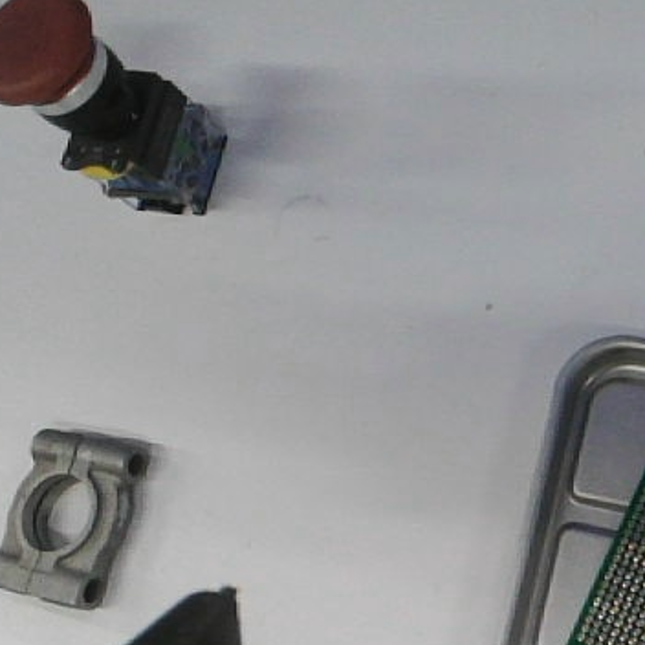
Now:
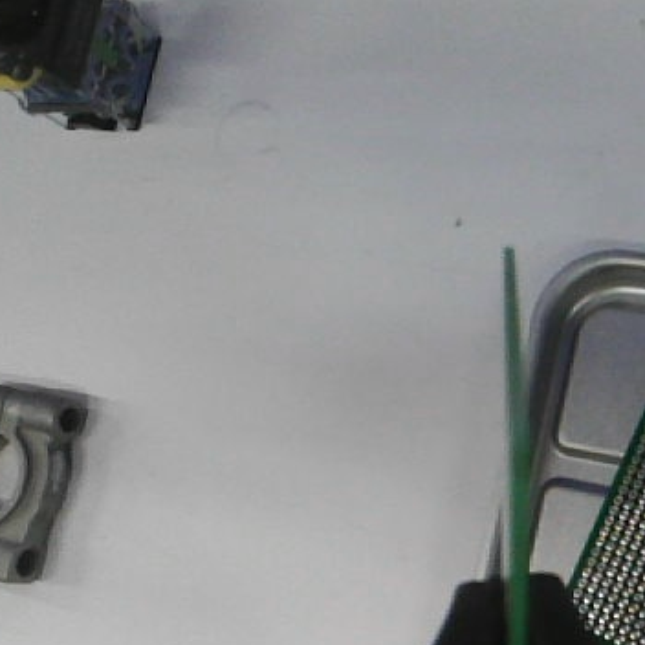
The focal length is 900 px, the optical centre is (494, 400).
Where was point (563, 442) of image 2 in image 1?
[577, 492]
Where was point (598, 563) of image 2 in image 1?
[606, 594]
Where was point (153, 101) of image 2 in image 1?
[217, 191]
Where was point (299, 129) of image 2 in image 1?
[349, 221]
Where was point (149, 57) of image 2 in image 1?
[216, 153]
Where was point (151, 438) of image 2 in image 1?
[209, 482]
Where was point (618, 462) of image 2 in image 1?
[624, 510]
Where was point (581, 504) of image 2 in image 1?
[592, 545]
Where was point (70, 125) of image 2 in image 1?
[141, 207]
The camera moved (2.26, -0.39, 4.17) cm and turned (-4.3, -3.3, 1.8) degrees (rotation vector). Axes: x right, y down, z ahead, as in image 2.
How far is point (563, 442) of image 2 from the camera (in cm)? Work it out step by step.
Same point in image 1: (577, 492)
Lens distortion: small
With the camera's turn undone = (577, 492) rotated by (4.3, 3.3, -1.8) degrees = (631, 421)
Disparity in x = 631 − 563 = 68 px
Pixels from centre = 631 − 494 = 137 px
Depth = (focal length × move right − pixels from centre × move ahead) / disparity = (900 × 2.26 − 137 × 4.17) / 68 = (2034 − 571.29) / 68 = 1462.71 / 68 = 21.5 cm
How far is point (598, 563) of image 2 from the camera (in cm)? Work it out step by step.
Same point in image 1: (606, 594)
Lens distortion: small
With the camera's turn undone = (606, 594) rotated by (4.3, 3.3, -1.8) degrees = (662, 521)
Disparity in x = 662 − 598 = 64 px
Pixels from centre = 662 − 494 = 168 px
Depth = (focal length × move right − pixels from centre × move ahead) / disparity = (900 × 2.26 − 168 × 4.17) / 64 = (2034 − 700.56) / 64 = 1333.44 / 64 = 20.8 cm
